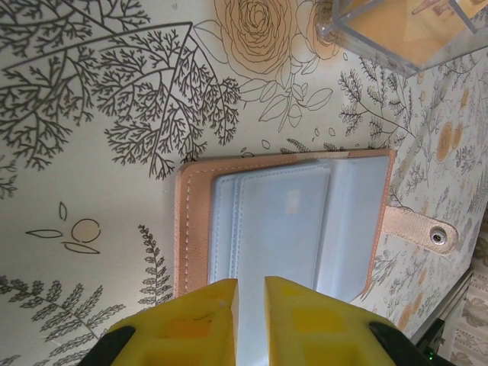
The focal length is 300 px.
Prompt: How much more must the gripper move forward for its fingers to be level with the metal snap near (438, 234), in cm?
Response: 8.7

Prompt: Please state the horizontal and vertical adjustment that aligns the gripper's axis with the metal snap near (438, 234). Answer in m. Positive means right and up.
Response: (0.121, -0.040)

